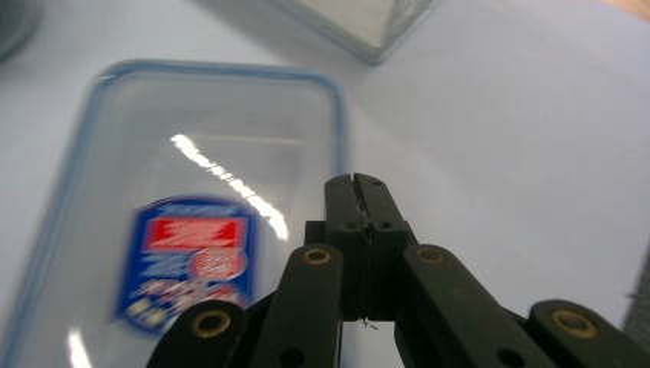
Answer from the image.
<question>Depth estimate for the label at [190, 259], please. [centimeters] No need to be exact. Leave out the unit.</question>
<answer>19</answer>
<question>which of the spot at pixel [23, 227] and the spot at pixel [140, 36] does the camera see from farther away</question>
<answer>spot at pixel [140, 36]</answer>
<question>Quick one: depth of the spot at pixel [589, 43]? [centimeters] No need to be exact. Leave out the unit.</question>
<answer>29</answer>
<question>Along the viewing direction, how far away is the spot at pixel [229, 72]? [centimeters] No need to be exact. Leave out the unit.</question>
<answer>25</answer>
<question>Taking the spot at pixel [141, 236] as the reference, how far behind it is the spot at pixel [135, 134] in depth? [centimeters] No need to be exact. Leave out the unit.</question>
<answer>3</answer>
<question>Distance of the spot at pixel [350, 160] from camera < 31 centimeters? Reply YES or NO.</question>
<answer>YES</answer>
